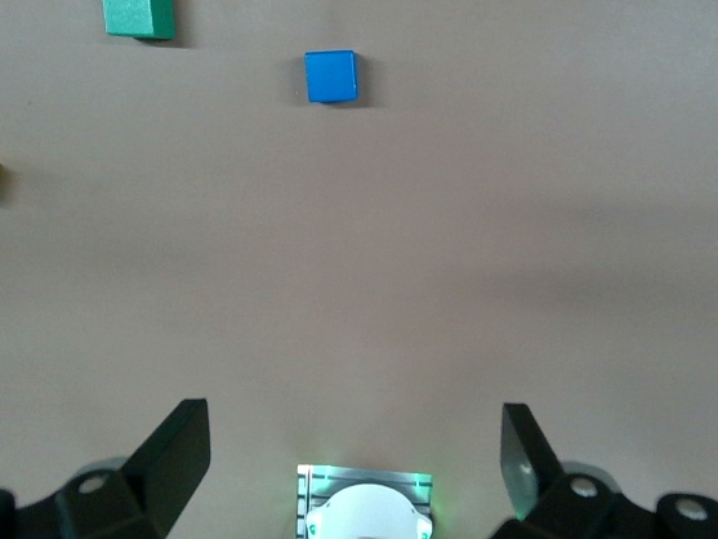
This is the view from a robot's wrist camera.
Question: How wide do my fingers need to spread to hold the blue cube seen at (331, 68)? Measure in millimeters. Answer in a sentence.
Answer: The real width of the blue cube seen at (331, 68) is roughly 49mm.

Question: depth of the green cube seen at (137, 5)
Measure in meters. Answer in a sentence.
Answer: The distance from the camera to the green cube seen at (137, 5) is 0.490m.

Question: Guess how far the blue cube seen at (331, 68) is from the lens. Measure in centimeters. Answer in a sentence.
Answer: From the viewpoint of this photo, the blue cube seen at (331, 68) is 49.8cm away.

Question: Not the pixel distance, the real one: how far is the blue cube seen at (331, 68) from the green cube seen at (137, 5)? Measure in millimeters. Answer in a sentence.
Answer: The actual distance between the blue cube seen at (331, 68) and the green cube seen at (137, 5) is close to 202mm.

